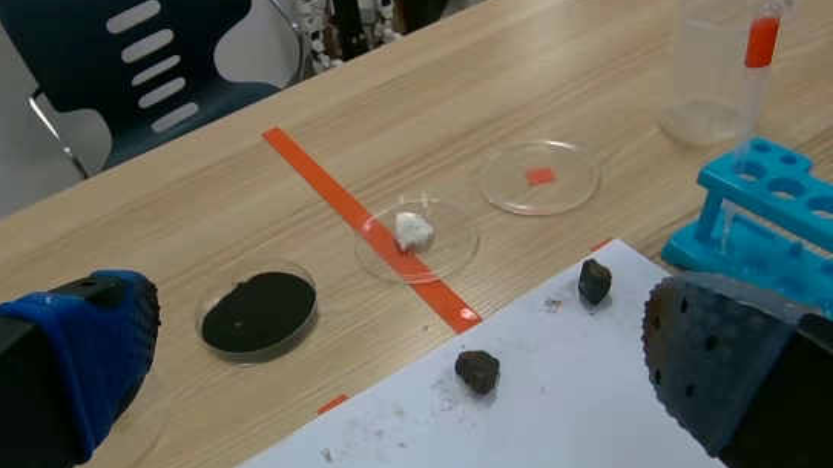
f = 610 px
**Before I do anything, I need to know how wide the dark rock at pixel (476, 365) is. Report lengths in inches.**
approximately 0.9 inches

